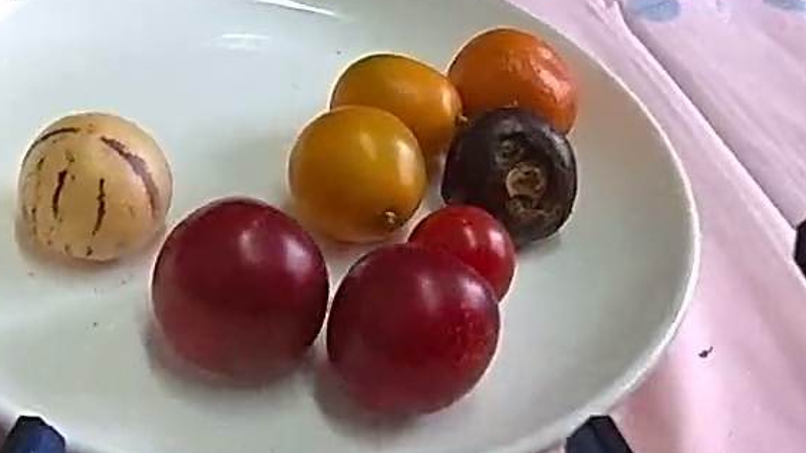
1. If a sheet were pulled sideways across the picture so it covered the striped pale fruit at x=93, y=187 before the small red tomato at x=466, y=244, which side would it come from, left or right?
Left.
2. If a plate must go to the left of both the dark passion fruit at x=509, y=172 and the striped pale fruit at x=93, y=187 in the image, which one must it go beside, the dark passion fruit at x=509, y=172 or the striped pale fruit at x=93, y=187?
The striped pale fruit.
